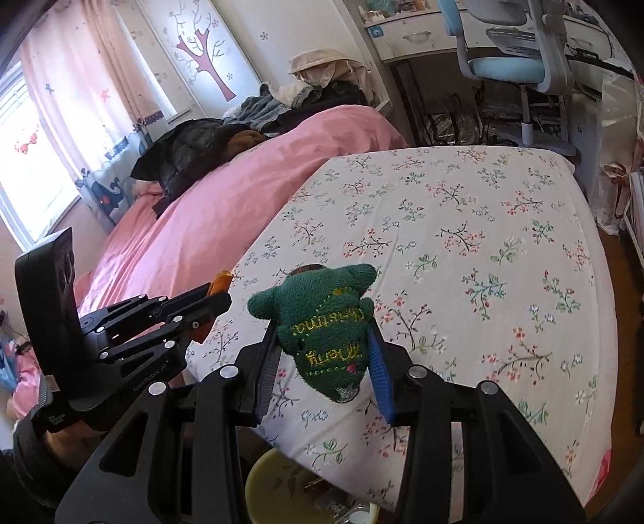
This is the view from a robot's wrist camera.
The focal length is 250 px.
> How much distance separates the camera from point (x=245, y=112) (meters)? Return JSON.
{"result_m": 0.986}
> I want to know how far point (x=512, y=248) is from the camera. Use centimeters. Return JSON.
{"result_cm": 19.6}
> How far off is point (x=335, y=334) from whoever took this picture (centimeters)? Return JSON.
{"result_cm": 9.9}
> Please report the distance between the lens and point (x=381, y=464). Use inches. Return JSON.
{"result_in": 5.0}
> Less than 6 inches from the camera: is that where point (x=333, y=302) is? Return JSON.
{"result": true}
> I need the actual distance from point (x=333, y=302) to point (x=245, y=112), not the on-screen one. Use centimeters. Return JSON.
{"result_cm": 119.8}
